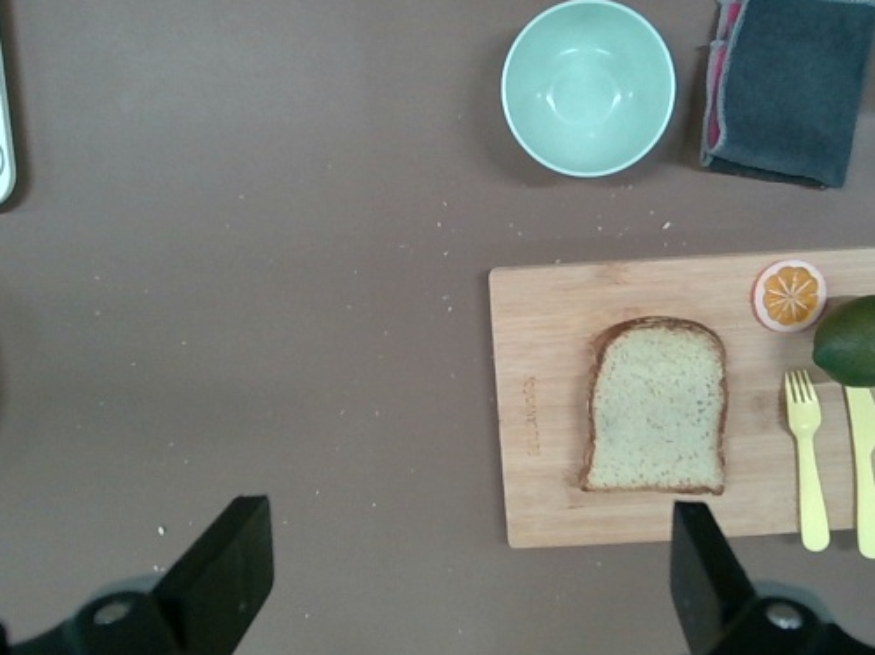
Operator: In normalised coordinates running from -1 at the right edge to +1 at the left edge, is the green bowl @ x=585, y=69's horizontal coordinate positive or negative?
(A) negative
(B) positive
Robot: (A) negative
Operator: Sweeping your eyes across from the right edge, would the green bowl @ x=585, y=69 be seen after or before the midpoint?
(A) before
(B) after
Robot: (A) before
